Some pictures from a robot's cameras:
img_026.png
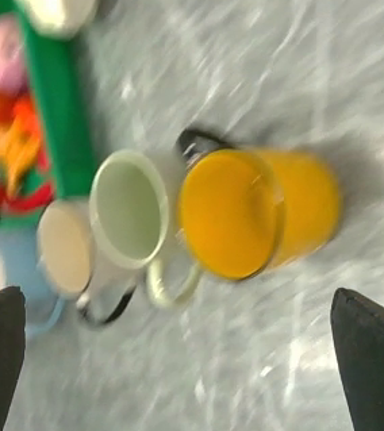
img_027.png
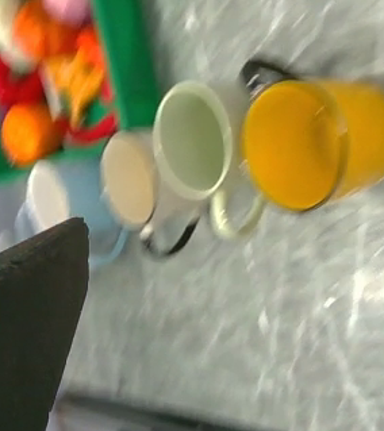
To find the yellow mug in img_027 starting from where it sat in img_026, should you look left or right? right
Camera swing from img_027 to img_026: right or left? right
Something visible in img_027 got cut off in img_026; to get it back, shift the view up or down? down
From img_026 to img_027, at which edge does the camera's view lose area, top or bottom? top
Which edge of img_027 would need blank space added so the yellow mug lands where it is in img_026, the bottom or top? top
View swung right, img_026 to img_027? no
